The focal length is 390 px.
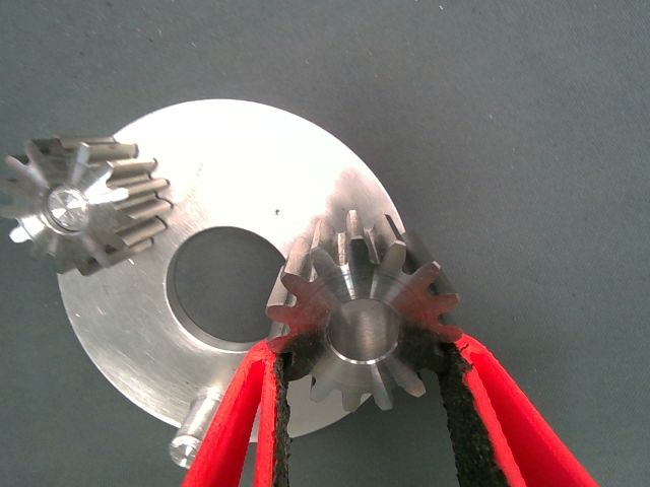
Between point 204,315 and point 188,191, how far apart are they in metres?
0.05

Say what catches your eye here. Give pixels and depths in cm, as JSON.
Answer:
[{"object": "held gear", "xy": [364, 310], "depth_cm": 8.2}]

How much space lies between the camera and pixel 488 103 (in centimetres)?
12.9

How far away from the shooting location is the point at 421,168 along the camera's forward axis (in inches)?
5.32

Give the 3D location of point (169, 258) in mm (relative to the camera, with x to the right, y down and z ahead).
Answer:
(-60, 3, 148)

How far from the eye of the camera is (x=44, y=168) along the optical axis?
11.3 centimetres

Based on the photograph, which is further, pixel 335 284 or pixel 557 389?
pixel 557 389

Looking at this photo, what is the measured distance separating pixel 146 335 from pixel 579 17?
0.621 feet

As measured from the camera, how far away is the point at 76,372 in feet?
0.56

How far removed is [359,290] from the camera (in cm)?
8.0

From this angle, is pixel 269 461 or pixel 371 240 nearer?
pixel 269 461

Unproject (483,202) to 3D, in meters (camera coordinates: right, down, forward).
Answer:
(0.055, -0.017, 0.137)

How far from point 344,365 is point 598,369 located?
0.404 feet

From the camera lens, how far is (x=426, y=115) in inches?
5.16

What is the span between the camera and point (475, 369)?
0.08 m

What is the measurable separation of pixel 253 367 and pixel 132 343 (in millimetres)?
102

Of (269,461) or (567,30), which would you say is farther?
(567,30)

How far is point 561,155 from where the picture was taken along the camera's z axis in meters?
0.13
